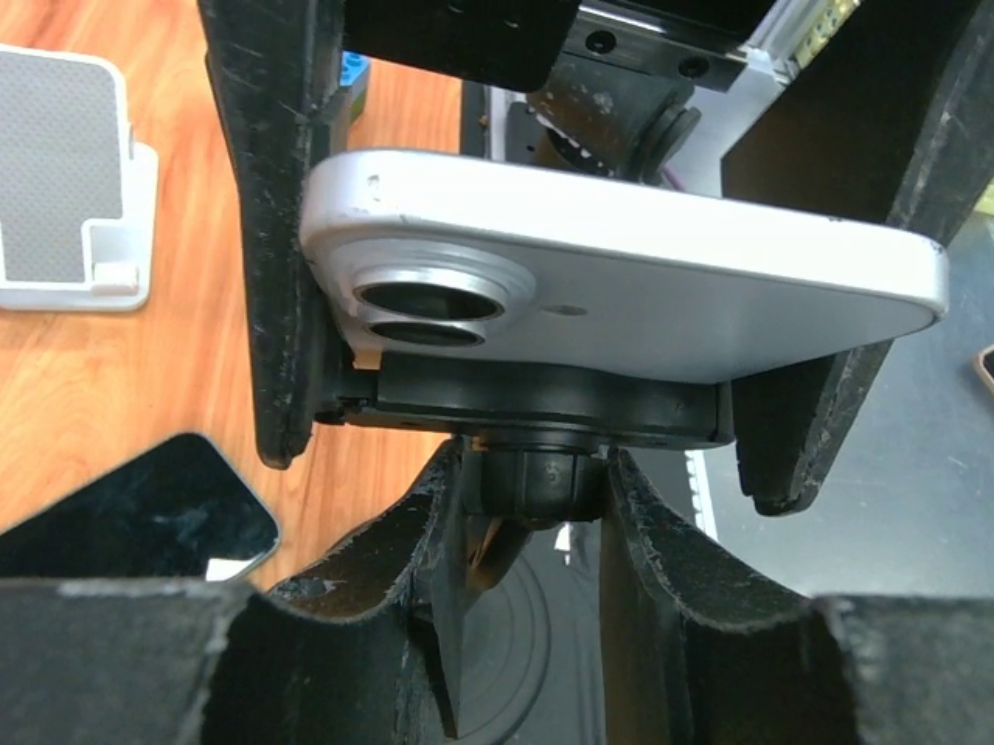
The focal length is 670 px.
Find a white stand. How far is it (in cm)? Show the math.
Pixel: (39, 171)
Edges: (41, 50), (41, 309)
Span in pixels = 309 − 50 = 259 px
True span ≈ 10.8 cm
Distance = focal length × true span ÷ span in pixels = 670 × 10.8 ÷ 259 = 27.9 cm
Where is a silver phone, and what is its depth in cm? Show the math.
Pixel: (651, 256)
Edges: (301, 243), (946, 303)
Span in pixels = √((946 − 301)² + (303 − 243)²) = 648 px
True span ≈ 6.6 cm
Distance = focal length × true span ÷ span in pixels = 670 × 6.6 ÷ 648 = 6.8 cm
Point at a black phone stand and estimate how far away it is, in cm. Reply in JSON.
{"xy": [542, 407], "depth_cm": 11.3}
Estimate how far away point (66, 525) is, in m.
0.270
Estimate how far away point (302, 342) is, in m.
0.095
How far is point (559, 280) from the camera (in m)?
0.070
